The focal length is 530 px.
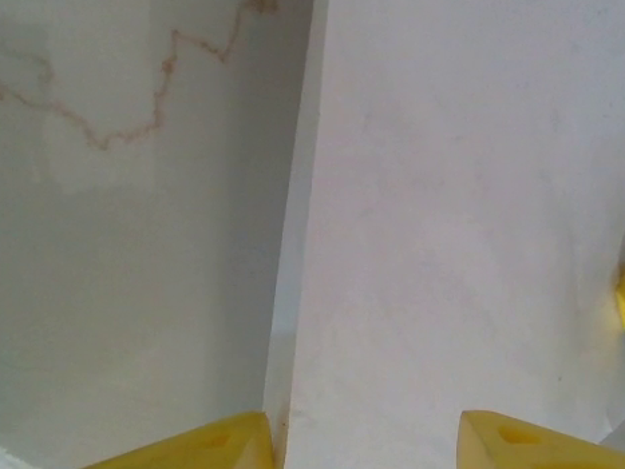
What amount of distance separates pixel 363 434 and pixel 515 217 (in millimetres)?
81

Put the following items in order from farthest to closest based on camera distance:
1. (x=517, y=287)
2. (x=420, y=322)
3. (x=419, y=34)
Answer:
(x=517, y=287), (x=420, y=322), (x=419, y=34)

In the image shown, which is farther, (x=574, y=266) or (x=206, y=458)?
(x=574, y=266)

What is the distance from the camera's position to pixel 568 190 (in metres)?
0.173

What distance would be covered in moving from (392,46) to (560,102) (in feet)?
0.227

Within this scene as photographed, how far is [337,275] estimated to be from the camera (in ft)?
0.426

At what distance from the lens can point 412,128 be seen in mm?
131

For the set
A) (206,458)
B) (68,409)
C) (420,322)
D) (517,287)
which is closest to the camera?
(206,458)

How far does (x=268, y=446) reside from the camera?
0.091m

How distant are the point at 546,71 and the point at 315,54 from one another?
0.265ft

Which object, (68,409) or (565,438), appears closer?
(565,438)

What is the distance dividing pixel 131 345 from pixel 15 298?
0.023 metres

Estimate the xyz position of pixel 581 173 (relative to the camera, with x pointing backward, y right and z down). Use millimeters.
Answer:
(-175, 93, -21)

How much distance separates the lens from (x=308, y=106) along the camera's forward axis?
4.54 inches

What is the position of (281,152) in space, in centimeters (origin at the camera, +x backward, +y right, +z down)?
(-11.5, -0.6, -1.8)

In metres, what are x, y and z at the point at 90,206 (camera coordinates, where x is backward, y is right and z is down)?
(-0.098, -0.040, -0.005)

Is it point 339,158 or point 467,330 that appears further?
point 467,330

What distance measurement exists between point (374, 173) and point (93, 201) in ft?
0.206

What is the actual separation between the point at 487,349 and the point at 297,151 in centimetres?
9.9

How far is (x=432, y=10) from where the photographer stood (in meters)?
0.127

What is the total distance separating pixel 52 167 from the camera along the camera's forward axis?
0.094 meters

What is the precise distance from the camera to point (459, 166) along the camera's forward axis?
0.143m

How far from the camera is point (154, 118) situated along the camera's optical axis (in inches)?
3.95
